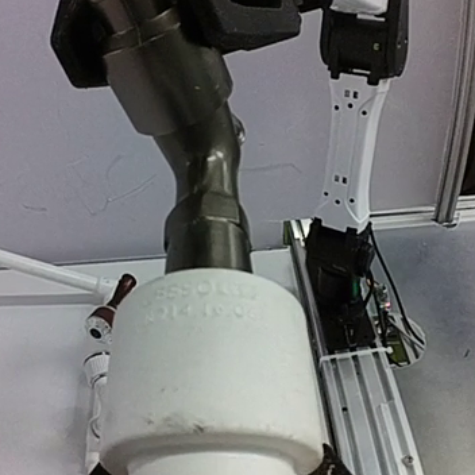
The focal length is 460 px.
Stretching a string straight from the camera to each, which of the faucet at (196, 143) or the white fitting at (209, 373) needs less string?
the white fitting

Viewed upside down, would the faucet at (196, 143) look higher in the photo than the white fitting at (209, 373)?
no

